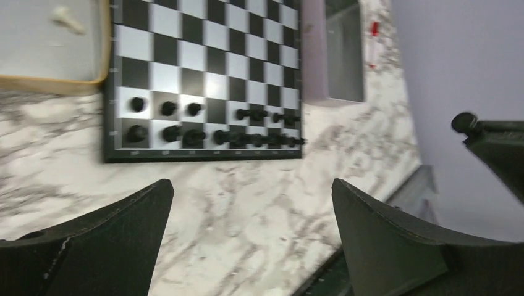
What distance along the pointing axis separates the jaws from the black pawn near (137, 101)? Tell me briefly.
The black pawn near (137, 101) is 5.4in ahead.

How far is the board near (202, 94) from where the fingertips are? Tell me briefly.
Approximately 8.2in.

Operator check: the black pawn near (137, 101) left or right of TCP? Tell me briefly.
Left, as far as I can tell.

